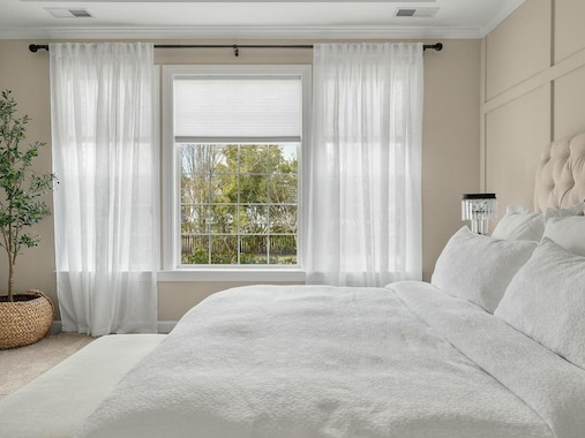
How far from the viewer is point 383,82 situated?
4.24 metres

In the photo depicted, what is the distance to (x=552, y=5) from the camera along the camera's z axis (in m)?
3.17

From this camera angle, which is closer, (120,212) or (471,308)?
(471,308)

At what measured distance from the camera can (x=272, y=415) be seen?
112 centimetres

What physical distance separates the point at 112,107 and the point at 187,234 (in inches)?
50.7

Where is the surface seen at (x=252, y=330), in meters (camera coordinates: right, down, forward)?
(-0.15, 0.41, 1.83)

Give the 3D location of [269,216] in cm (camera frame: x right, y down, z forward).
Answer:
(-21, -3, 454)

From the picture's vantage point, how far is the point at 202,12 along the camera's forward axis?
391 cm

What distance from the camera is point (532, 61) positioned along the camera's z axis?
3.44 metres

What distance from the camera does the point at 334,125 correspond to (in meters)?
4.24

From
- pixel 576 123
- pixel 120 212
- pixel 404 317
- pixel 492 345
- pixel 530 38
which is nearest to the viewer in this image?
pixel 492 345

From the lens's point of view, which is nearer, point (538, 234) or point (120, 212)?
point (538, 234)

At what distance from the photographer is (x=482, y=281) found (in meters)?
2.12

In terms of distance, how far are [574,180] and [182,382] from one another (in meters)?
2.40

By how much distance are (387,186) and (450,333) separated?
2600 mm

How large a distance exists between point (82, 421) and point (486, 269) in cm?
166

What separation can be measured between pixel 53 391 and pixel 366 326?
115cm

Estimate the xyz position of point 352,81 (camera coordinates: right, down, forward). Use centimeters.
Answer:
(52, -119, 424)

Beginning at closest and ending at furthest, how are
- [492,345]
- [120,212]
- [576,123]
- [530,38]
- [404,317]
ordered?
[492,345]
[404,317]
[576,123]
[530,38]
[120,212]

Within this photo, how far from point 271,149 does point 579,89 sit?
2477 millimetres

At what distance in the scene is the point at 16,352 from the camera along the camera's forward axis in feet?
12.5

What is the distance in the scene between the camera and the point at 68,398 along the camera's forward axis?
5.52 feet

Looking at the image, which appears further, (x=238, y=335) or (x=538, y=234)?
(x=538, y=234)
